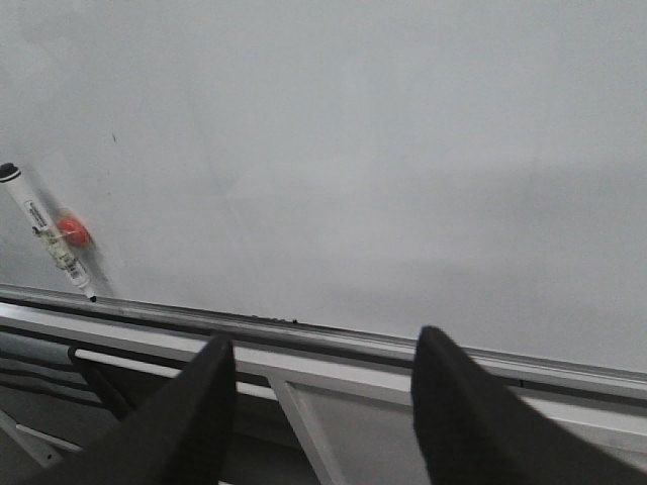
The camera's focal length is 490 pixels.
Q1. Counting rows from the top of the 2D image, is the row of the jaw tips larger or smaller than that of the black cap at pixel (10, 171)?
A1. larger

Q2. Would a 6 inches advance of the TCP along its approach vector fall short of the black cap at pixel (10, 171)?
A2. yes

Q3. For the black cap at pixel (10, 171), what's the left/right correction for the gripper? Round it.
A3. left 23 centimetres

